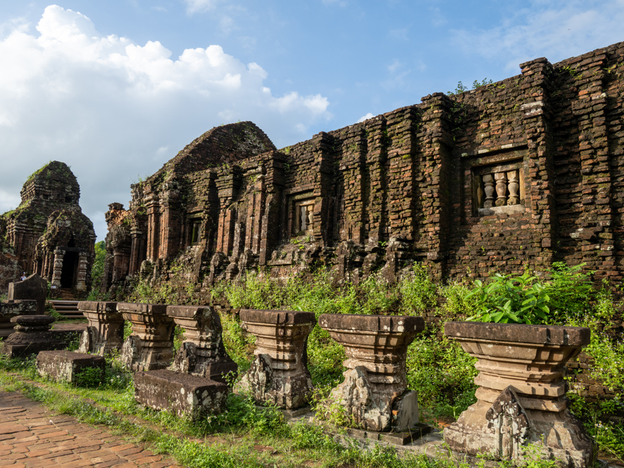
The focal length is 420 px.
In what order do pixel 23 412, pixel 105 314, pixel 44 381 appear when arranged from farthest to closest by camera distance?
pixel 105 314 > pixel 44 381 > pixel 23 412

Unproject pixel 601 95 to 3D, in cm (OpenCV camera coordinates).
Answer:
(526, -251, 750)

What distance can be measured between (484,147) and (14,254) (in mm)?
22062

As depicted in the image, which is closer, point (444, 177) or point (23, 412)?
point (23, 412)

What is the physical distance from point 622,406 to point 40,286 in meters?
13.7

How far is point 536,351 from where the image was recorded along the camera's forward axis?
9.24 ft

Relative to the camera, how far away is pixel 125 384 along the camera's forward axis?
5906 mm

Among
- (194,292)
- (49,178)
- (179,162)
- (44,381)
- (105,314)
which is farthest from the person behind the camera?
(49,178)

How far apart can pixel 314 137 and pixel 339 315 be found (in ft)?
29.1

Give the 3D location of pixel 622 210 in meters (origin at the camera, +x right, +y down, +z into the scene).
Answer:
(5.32, -0.41, 7.07)

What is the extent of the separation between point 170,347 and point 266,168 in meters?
7.83

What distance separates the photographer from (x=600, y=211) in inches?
282

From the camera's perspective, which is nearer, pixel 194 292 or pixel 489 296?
pixel 489 296

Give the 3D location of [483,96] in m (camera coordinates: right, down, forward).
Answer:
(3.80, -3.05, 9.19)

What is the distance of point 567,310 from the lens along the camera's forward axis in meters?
6.32

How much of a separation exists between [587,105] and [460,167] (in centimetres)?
259

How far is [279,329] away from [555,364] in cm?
251

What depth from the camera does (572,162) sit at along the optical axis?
25.8ft

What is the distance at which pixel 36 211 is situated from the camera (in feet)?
79.3

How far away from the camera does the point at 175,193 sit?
16.6 meters

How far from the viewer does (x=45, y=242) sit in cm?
2060

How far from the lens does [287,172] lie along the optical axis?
43.0 feet

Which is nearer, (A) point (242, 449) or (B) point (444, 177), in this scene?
(A) point (242, 449)
